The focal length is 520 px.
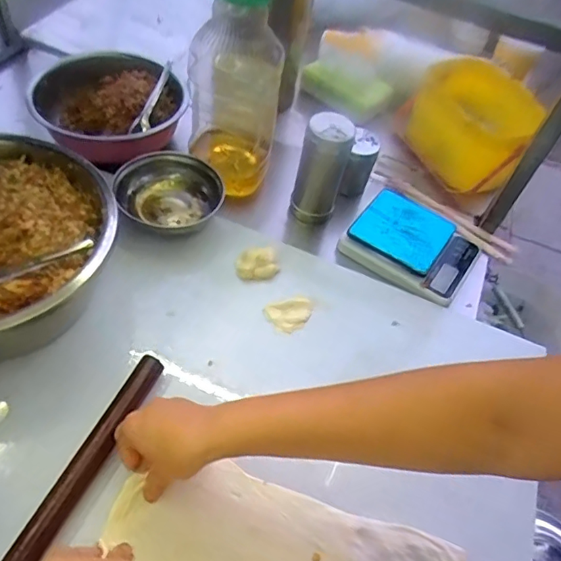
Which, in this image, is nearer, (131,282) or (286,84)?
(131,282)

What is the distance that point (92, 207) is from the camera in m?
0.579

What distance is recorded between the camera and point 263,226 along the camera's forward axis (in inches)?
32.90

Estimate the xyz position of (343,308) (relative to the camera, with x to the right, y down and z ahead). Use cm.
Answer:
(8.1, 3.6, 66.0)

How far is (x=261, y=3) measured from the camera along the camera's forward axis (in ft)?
1.911

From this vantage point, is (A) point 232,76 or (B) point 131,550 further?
(A) point 232,76

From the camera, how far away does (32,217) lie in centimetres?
53.7

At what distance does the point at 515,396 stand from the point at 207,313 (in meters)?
0.447

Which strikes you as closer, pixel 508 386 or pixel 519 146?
pixel 508 386

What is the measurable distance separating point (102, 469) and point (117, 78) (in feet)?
1.977

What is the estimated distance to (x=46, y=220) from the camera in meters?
0.541

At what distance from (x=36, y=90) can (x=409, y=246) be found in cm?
57.1

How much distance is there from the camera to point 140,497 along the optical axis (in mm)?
468

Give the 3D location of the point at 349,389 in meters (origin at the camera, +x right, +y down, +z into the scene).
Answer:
(0.053, 0.084, 0.396)

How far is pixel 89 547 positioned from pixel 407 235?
20.73 inches

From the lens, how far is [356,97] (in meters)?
0.898

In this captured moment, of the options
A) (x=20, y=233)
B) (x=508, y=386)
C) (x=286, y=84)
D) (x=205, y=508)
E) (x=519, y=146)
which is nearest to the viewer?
(x=508, y=386)

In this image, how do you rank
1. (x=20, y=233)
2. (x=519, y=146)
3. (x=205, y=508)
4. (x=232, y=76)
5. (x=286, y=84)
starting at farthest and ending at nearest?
(x=286, y=84) → (x=519, y=146) → (x=232, y=76) → (x=20, y=233) → (x=205, y=508)

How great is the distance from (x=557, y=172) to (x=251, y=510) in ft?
7.310

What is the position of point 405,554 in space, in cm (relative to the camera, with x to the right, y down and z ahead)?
(11.4, 24.9, 46.8)

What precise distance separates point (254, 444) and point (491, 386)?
7.27 inches

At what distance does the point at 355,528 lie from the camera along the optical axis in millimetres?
481

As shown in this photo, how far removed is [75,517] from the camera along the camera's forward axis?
0.449m
